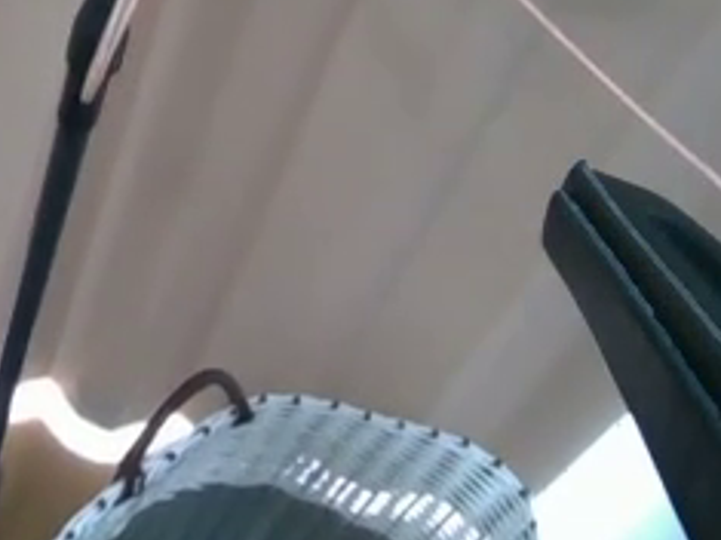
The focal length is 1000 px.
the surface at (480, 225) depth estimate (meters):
1.12
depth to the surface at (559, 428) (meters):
1.37
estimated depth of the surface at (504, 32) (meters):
0.95
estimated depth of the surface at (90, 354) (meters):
1.24
